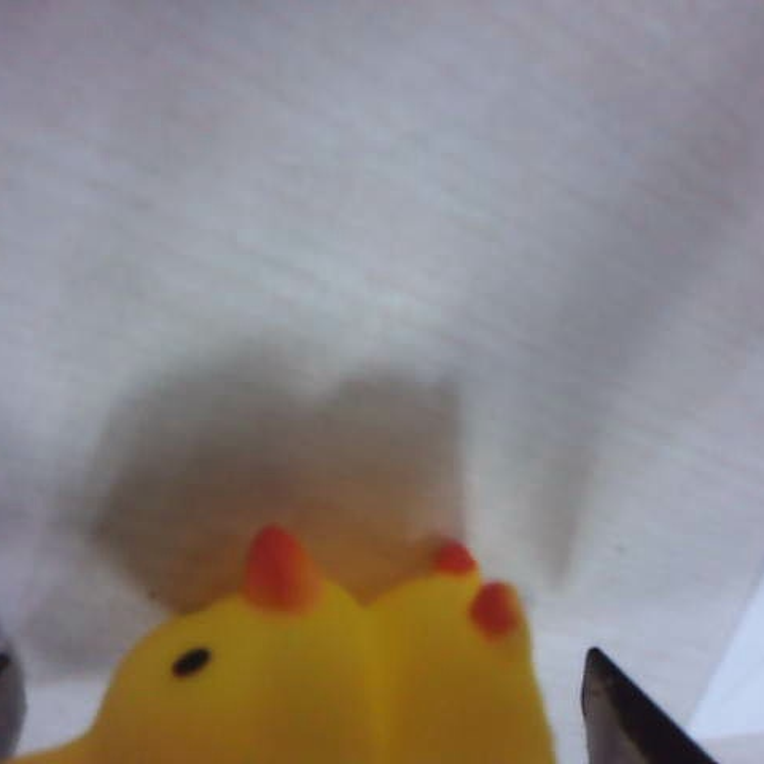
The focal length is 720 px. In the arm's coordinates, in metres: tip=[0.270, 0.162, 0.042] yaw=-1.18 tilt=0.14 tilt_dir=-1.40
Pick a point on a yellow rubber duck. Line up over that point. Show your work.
Yellow rubber duck: at (292, 672)
Spot straight below the gripper: (303, 590)
Gap right in the image ≈ -0.001 m
Gap up in the image ≈ 0.013 m (measured parallel to the ground, though from here the point appears below the landing spot)
Image right, in the arm's axes = (cos(yaw), sin(yaw)) = (cos(-1.18), sin(-1.18)) = (0.381, -0.925)
Image up, in the arm's axes = (-sin(yaw), cos(yaw)) = (0.925, 0.381)
Move = gap right * image right + gap up * image up = -0.001 * (0.381, -0.925) + 0.013 * (0.925, 0.381) = (0.012, 0.006) m
New position = tip + move = (0.270, 0.162) + (0.012, 0.006) = (0.282, 0.168) m
Distance to move = sqrt(0.012^2 + 0.006^2) = 0.013 m
Already lined up (within 0.02 m)? 0.013 < 0.02, so yes
